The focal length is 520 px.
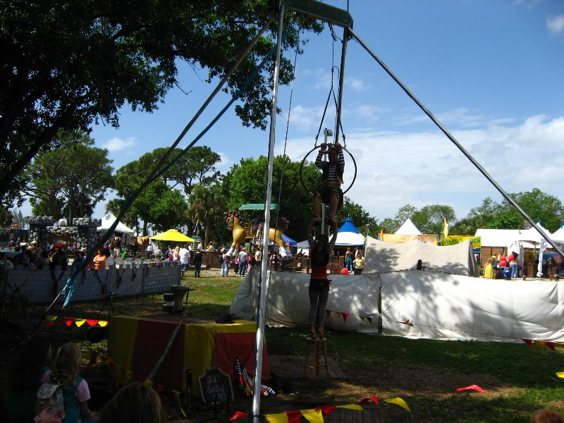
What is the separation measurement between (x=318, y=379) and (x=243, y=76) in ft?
21.8

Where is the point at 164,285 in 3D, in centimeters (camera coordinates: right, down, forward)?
(-401, 252, 1781)

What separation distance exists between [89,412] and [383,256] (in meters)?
9.91

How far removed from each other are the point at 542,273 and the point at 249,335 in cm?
2086

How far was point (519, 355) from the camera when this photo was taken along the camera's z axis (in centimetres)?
891

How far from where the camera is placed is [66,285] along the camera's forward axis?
6.93 meters

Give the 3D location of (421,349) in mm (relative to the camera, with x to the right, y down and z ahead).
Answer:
(2522, 2496, 9438)

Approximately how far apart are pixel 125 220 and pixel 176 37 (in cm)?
4694

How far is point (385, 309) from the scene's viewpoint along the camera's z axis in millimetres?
11023

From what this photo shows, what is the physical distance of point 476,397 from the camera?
6.23 m

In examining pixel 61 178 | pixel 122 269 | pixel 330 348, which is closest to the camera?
pixel 330 348

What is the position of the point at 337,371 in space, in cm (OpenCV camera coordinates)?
(79, 230, 748)

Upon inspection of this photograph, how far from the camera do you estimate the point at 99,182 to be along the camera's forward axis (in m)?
58.1

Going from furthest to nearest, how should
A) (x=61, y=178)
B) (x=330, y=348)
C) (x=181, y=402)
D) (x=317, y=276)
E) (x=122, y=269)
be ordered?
(x=61, y=178) > (x=122, y=269) > (x=330, y=348) > (x=317, y=276) > (x=181, y=402)

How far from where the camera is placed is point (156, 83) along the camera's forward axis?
11.1 metres

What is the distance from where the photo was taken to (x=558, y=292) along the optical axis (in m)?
10.2

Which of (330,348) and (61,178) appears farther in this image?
(61,178)

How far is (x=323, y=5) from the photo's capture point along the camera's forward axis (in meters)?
6.06

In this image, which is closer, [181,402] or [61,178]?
[181,402]

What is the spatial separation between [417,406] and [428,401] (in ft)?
0.90

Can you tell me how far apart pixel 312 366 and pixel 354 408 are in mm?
2862

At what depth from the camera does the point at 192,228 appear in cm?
4688

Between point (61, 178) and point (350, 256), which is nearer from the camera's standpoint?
point (350, 256)
